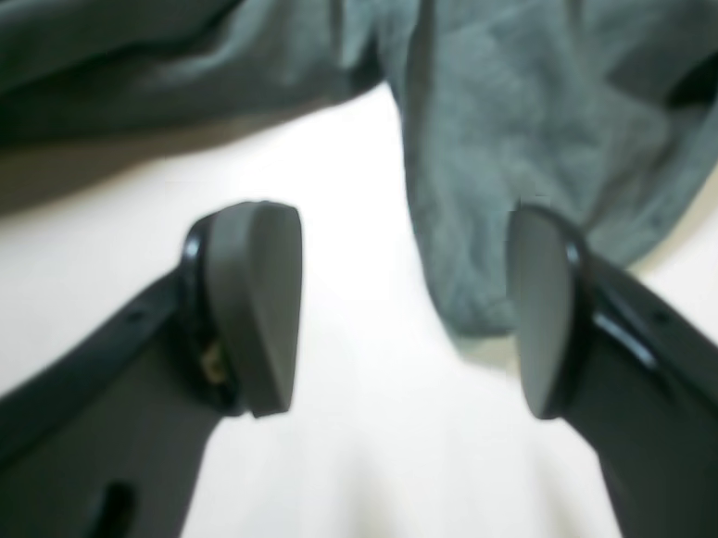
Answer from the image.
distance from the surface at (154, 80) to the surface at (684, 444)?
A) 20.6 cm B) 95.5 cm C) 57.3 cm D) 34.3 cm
A) 20.6 cm
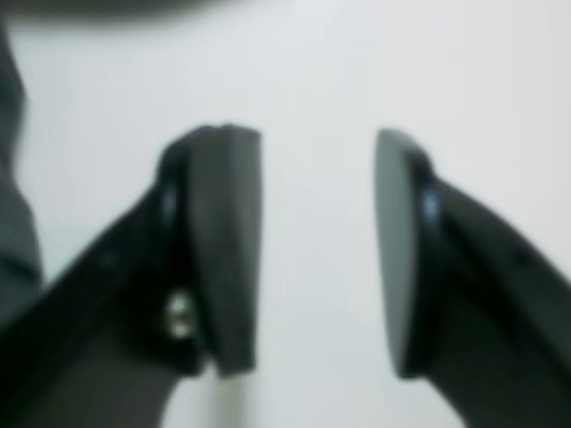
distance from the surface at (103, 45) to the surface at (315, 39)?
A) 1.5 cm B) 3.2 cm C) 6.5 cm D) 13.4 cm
C) 6.5 cm
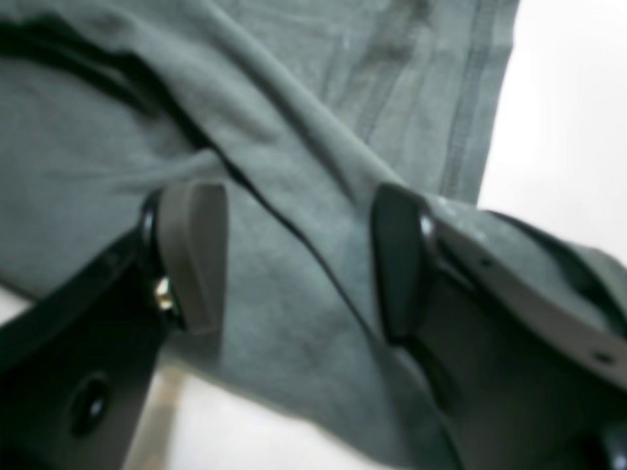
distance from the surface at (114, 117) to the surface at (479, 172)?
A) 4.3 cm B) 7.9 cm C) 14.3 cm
C) 14.3 cm
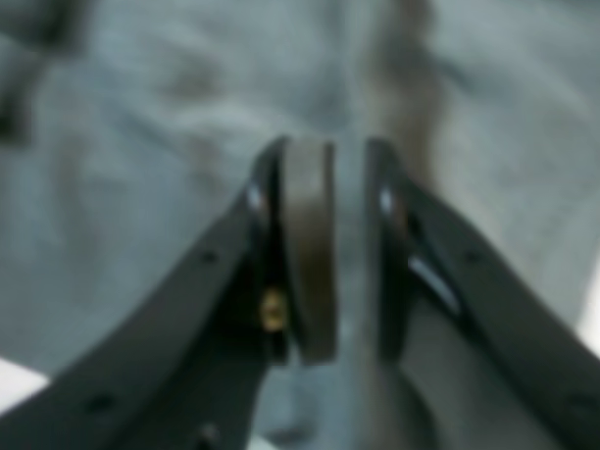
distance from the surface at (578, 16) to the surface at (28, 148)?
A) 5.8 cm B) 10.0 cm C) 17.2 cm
C) 17.2 cm
